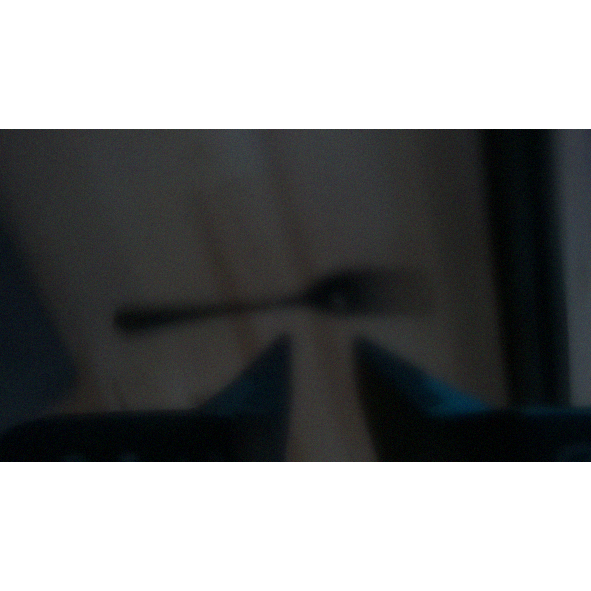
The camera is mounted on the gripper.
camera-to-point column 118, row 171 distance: 15.3 cm
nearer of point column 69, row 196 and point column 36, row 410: point column 69, row 196
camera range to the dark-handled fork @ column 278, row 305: 16.3 cm
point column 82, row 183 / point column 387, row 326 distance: 17.8 cm
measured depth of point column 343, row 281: 15.6 cm
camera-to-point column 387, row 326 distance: 16.0 cm
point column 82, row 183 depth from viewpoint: 15.7 cm
